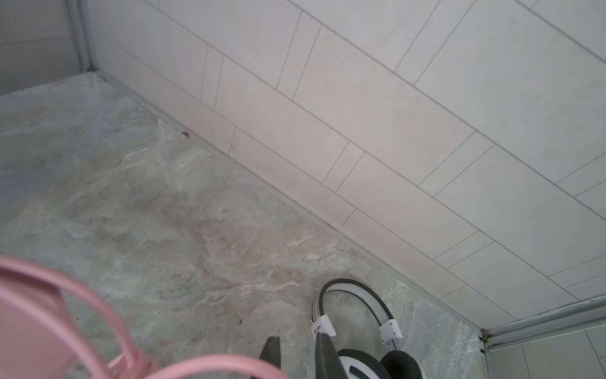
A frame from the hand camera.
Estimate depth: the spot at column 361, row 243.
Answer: 63.3 centimetres
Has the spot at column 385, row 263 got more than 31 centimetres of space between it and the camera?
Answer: yes
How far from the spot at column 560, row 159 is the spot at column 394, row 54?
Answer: 29.4 centimetres
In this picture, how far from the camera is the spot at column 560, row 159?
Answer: 39.2 centimetres
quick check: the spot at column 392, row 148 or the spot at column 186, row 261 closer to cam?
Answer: the spot at column 186, row 261
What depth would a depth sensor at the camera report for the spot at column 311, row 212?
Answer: 63.0 centimetres
